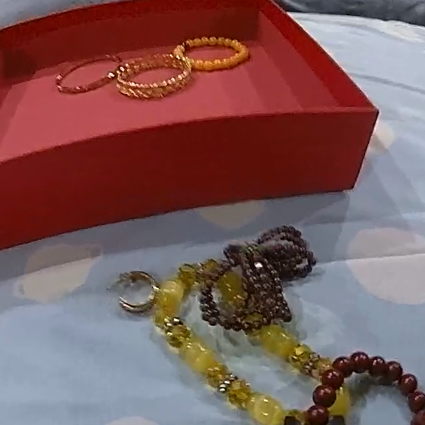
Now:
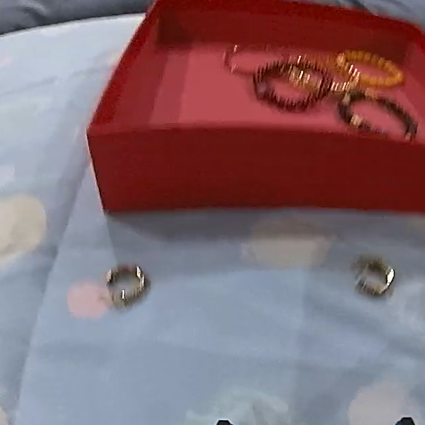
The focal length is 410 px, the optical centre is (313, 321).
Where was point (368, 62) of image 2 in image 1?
[214, 45]
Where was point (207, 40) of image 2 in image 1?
[52, 62]
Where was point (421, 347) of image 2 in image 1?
[186, 369]
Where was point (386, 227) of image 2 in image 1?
[169, 229]
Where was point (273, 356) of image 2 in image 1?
[27, 399]
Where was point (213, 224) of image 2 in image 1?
out of view
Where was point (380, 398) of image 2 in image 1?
out of view
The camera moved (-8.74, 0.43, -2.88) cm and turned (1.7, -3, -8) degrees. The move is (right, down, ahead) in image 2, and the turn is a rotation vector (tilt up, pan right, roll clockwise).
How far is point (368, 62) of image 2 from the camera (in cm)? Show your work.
In image 1: (214, 45)
Lens distortion: too large to triangulate
Estimated depth ≈ 33.0 cm
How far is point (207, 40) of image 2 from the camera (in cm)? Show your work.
In image 1: (52, 62)
Lens distortion: too large to triangulate
Estimated depth ≈ 29.4 cm
